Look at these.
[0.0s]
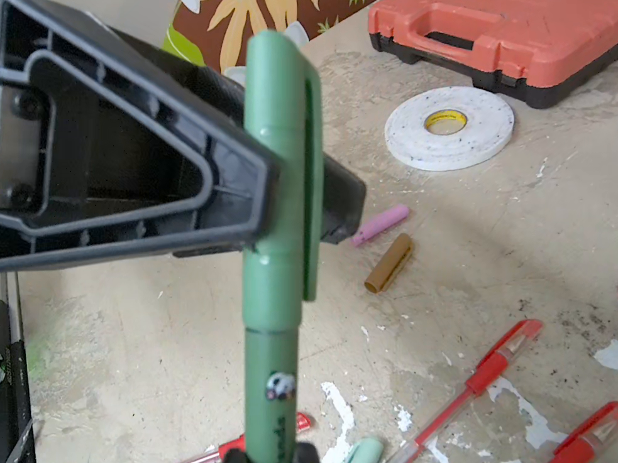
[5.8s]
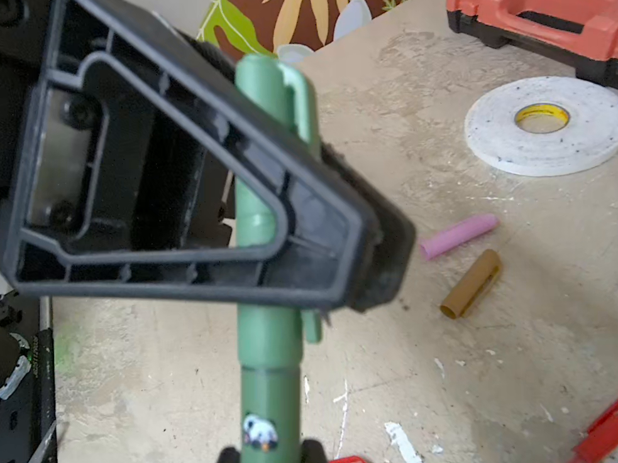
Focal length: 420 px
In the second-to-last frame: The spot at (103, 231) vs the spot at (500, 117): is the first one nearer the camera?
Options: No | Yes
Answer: Yes
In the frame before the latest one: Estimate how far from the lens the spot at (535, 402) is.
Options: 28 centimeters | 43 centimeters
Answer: 28 centimeters
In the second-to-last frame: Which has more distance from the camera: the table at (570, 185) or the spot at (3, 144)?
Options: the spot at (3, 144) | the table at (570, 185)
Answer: the table at (570, 185)
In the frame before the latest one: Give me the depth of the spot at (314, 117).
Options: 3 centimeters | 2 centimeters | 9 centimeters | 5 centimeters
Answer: 9 centimeters
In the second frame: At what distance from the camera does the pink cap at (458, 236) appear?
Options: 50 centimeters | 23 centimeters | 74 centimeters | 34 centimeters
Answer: 34 centimeters
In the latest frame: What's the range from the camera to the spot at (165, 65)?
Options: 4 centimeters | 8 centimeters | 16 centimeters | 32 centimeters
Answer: 8 centimeters
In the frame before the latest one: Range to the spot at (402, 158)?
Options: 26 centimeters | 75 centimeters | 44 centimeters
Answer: 44 centimeters
